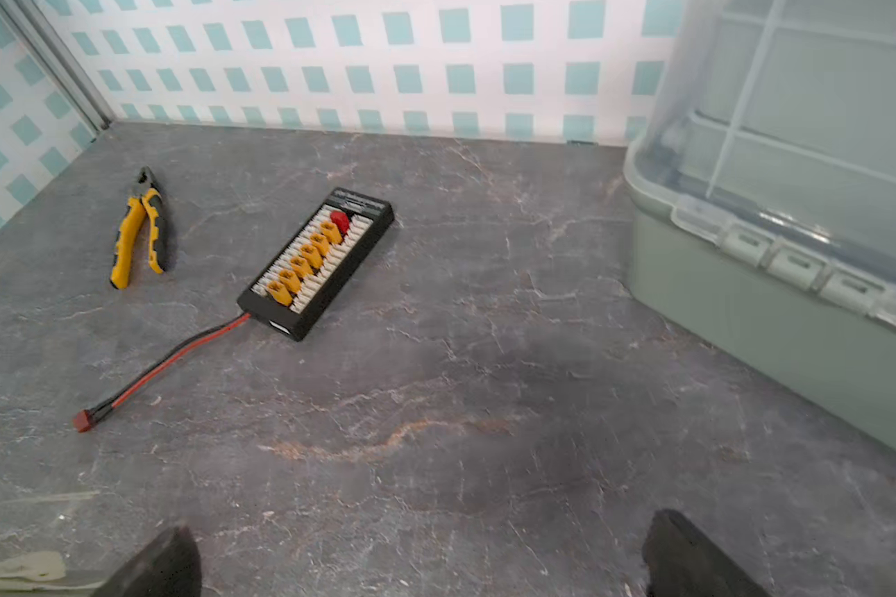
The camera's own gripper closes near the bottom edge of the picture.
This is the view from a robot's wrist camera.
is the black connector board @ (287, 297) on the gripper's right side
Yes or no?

No.

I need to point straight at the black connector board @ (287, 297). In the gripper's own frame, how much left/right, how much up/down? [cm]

10.7 centimetres to the left and 8.5 centimetres down.

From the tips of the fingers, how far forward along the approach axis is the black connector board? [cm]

28.3 centimetres.

